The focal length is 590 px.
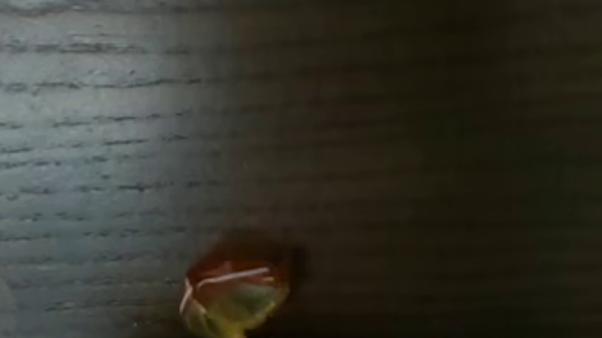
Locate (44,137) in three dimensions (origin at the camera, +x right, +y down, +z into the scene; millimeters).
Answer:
(-39, -5, 87)

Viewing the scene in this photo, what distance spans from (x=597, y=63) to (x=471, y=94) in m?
0.02

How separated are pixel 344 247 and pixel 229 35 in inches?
1.46

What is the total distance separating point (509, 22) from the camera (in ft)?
0.30

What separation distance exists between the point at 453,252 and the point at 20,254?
0.07 meters

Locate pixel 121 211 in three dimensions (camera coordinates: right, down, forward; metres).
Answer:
(-0.028, 0.007, 0.089)

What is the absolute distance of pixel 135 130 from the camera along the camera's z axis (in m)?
0.09

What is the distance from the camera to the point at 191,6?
0.285 feet

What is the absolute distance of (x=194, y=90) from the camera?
88 mm

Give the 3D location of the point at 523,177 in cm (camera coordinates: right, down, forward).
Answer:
(3.4, 0.1, 9.5)

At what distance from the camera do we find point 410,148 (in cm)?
9.2

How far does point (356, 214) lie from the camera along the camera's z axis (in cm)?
9.3

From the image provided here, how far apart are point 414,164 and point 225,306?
0.118 feet

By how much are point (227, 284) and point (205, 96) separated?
28mm

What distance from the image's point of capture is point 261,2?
0.287 ft

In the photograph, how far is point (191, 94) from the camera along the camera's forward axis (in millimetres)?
88

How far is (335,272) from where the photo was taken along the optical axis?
3.68 inches

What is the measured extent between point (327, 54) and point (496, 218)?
0.121ft
